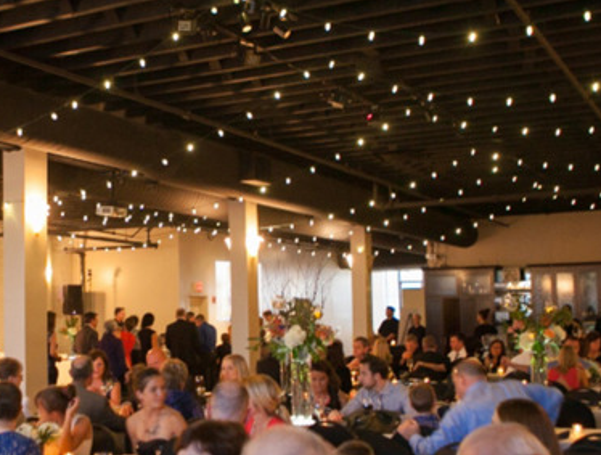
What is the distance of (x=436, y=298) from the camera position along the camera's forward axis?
92.5 ft

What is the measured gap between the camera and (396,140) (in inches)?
589

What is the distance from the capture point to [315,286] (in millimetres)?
28479

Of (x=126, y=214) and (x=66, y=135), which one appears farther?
(x=126, y=214)

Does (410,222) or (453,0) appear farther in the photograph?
(410,222)

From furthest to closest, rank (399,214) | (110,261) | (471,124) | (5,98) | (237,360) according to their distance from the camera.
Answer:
(110,261), (399,214), (471,124), (5,98), (237,360)

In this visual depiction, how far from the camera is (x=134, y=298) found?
88.3ft

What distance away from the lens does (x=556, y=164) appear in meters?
17.9

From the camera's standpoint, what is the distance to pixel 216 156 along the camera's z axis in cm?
1425

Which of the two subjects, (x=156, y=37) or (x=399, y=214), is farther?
(x=399, y=214)

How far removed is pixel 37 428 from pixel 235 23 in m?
3.90

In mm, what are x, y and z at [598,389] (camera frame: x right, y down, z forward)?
(2643, 1464, 9730)

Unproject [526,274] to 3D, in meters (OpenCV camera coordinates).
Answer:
(5.51, 1.16, 26.53)

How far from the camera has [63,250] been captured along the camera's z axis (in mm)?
25820

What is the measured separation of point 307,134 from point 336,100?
10.3 ft

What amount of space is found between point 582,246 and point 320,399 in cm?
1907

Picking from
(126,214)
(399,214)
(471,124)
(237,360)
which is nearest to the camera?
(237,360)

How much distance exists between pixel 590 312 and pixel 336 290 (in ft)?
27.2

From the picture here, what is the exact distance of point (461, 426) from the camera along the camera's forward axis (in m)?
5.81

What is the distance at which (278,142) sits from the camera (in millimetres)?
14643

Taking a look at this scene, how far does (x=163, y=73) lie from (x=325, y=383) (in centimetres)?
392

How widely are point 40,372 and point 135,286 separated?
51.6 ft

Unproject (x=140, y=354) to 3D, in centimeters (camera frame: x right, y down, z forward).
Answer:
(-255, 203, 1606)
